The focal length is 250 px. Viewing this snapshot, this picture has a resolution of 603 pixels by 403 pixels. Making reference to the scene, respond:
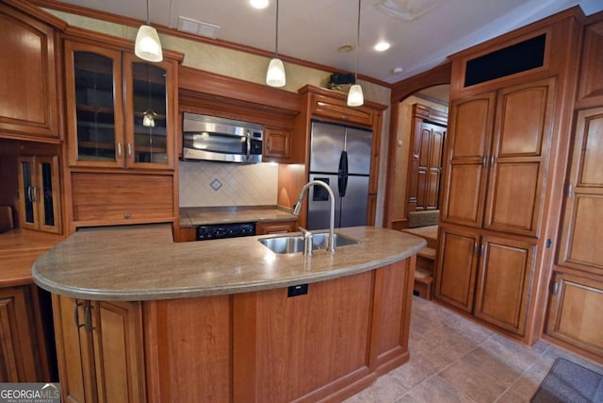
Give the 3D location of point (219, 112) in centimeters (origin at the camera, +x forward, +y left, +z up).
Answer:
(274, 92, 99)

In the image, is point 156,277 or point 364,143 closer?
point 156,277

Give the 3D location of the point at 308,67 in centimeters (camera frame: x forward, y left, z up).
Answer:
(313, -9, 171)

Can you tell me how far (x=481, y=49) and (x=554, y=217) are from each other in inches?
66.3

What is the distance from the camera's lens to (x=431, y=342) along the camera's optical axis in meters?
2.17

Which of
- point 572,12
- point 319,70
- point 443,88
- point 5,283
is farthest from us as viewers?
point 443,88

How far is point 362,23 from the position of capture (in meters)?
2.25

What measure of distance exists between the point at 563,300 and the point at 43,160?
4.40 meters

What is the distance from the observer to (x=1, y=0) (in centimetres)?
146

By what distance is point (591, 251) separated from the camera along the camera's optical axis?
1.98 metres

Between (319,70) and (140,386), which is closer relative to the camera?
(140,386)

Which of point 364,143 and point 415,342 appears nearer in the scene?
point 415,342

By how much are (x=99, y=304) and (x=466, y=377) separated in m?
2.37

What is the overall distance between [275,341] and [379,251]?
0.80 metres

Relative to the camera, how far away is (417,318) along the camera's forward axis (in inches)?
100

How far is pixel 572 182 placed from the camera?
205 centimetres

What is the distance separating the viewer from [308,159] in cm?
291

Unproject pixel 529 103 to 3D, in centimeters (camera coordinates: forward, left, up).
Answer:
(211, -195, 84)

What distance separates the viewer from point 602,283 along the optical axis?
193 cm

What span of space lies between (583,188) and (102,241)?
3.62 metres

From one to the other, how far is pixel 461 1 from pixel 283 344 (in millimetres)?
2789

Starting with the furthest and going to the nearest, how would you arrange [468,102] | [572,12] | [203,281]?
[468,102] > [572,12] > [203,281]

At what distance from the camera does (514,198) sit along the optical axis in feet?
7.25
